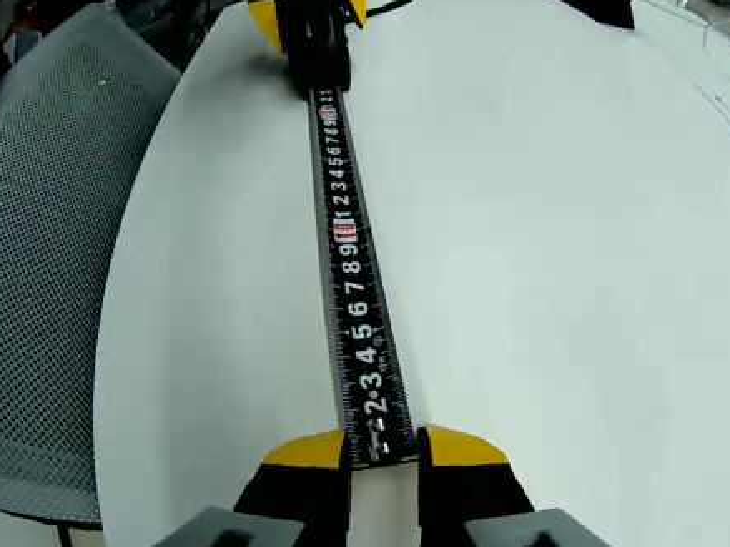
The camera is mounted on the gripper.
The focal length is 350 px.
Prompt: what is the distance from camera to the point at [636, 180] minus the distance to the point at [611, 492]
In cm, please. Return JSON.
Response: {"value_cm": 6.5}

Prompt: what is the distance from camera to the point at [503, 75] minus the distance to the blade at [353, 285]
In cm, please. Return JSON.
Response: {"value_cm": 7.1}

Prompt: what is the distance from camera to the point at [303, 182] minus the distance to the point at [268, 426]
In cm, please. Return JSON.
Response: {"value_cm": 5.7}

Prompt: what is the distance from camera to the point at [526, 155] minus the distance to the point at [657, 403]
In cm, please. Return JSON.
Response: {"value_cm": 7.0}

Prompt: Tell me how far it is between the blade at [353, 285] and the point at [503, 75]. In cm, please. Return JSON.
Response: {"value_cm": 20.0}

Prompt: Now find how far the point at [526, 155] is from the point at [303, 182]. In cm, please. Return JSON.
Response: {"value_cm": 12.9}

